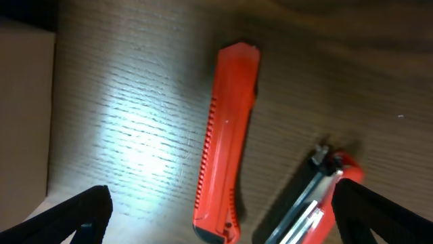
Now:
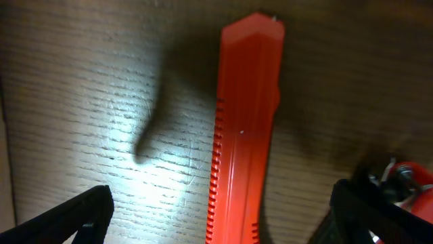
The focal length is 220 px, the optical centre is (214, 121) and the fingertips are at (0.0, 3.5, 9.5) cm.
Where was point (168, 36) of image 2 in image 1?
[180, 50]
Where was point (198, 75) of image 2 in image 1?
[199, 79]
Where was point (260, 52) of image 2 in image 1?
[242, 69]
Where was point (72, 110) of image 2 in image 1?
[104, 97]
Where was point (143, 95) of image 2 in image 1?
[159, 90]
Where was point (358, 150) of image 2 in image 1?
[307, 140]
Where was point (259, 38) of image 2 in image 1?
[243, 58]
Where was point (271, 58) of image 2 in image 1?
[249, 73]
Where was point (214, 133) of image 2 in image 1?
[207, 121]
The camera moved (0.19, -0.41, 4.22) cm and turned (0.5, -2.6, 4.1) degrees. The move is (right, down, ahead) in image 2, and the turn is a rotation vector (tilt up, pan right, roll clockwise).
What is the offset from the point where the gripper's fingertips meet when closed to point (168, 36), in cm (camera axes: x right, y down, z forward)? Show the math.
Same point in image 1: (180, 50)
Lens distortion: small
Without the rotation = (180, 50) rotated by (-0.5, 2.6, -4.1) degrees = (185, 55)
Parallax in y = 55 - 36 = 19 px
Pixels from centre = 55 - 121 = -66 px
Depth = (focal length * move down - pixels from centre * move ahead) / parallax = (220 * (-0.41) - (-66) * 4.22) / 19 = (-90.2 - (-278.52)) / 19 = 188.32 / 19 = 9.9 cm
Right of the camera = (x - centre x) * depth / focal length = (168 - 214) * 9.9 / 220 = -2.1 cm
Down from the camera = (y - centre y) * depth / focal length = (36 - 121) * 9.9 / 220 = -3.8 cm
From the fingertips = (right, down, depth) - fingertips = (-2.1, -3.8, 9.9) - (0.0, 3.5, 9.5) = (-2.1, -7.3, 0.4) cm
Between the fingers? no
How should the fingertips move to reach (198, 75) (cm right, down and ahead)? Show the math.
Same point in image 1: (199, 79)
Lens distortion: small
Without the rotation = (199, 79) rotated by (-0.5, 2.6, -4.1) degrees = (206, 82)
Parallax in x = 206 - 198 = 8 px, too small to triangulate
Depth by eye: about 9.8 cm
Right of the camera = (x - centre x) * depth / focal length = (198 - 214) * 9.8 / 220 = -0.7 cm
Down from the camera = (y - centre y) * depth / focal length = (75 - 121) * 9.8 / 220 = -2.0 cm
From the fingertips = (right, down, depth) - fingertips = (-0.7, -2.0, 9.8) - (0.0, 3.5, 9.5) = (-0.7, -5.5, 0.3) cm
Between the fingers? no
